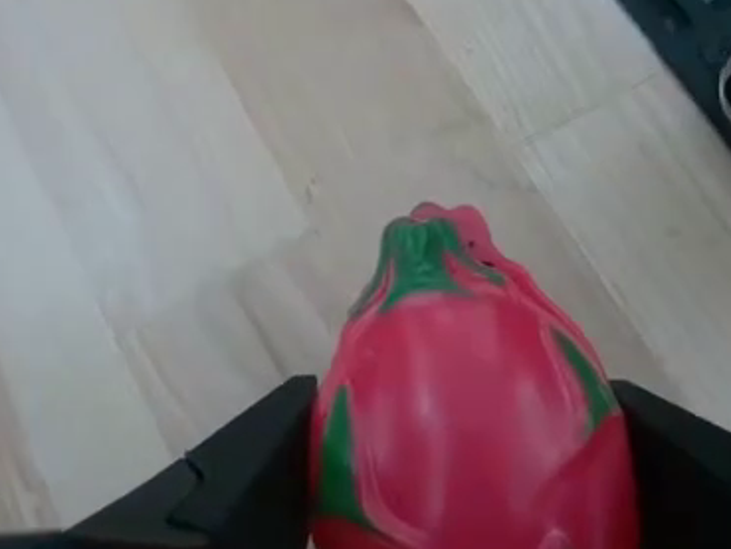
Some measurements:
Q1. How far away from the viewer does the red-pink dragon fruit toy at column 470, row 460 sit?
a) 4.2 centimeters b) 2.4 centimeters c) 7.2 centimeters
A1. c

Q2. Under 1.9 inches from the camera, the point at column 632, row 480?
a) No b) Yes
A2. a

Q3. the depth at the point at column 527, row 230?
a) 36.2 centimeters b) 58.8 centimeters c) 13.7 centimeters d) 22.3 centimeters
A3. c

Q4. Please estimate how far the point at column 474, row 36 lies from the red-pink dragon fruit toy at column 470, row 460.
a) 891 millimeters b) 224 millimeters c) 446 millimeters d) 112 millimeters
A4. d

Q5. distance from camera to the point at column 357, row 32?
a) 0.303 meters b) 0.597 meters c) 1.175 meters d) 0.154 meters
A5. d

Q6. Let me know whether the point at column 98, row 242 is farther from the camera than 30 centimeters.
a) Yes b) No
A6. b

